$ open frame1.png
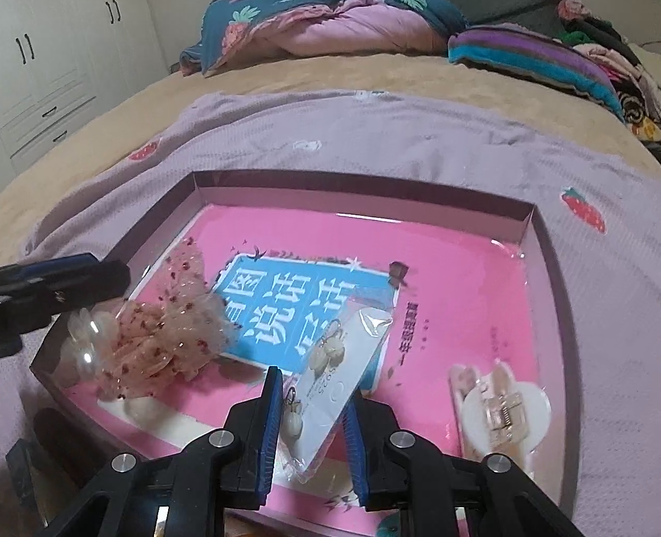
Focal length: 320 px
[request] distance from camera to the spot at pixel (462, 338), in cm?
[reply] 17.3cm
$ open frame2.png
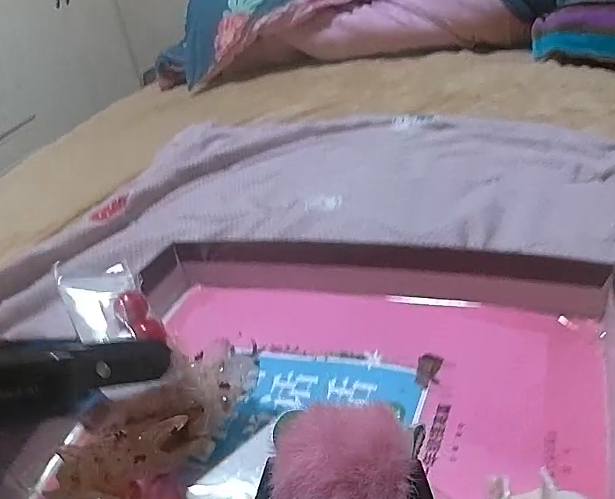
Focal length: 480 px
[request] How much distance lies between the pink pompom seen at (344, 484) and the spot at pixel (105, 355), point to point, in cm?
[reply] 11.6cm
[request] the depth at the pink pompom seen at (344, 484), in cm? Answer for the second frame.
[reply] 8.4cm
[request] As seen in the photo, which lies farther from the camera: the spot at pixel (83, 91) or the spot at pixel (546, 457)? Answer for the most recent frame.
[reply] The spot at pixel (83, 91)
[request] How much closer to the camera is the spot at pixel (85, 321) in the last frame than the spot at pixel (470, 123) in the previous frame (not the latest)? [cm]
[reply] 19.7cm
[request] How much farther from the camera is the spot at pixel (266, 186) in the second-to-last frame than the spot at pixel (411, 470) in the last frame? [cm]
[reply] 18.2cm
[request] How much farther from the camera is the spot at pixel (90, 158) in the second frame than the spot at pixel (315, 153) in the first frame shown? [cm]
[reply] 59.5cm
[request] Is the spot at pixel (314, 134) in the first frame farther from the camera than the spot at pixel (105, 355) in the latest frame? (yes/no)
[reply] Yes
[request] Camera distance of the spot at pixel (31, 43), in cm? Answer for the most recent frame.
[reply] 204.5cm
